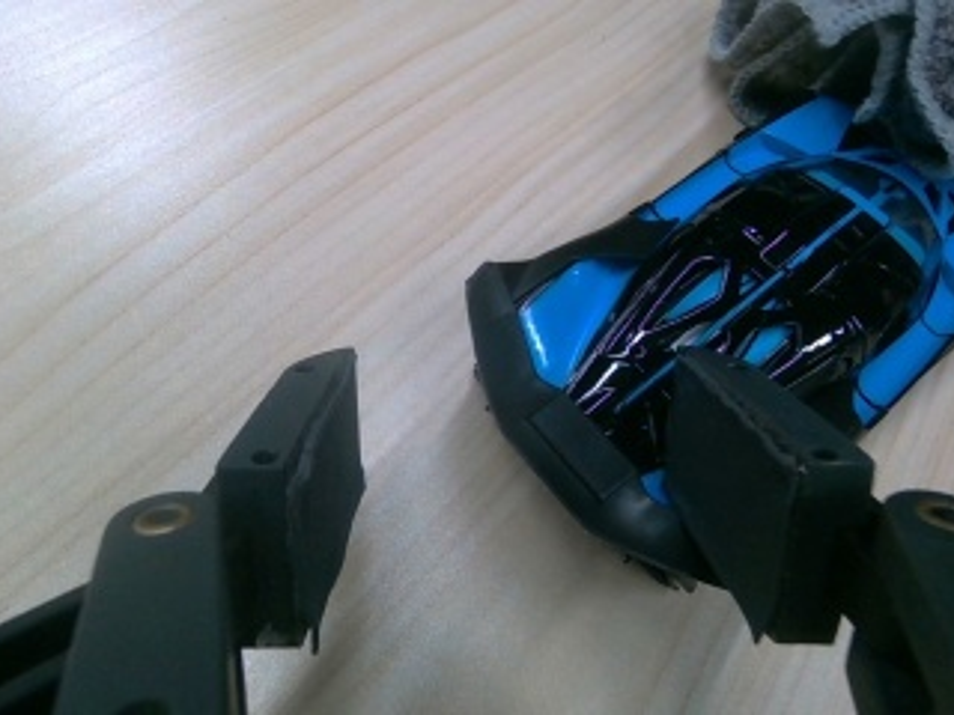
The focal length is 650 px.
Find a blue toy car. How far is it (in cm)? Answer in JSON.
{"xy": [818, 263], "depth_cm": 13.2}
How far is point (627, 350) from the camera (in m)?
0.11
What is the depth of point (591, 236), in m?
0.13
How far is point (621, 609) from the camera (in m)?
0.12
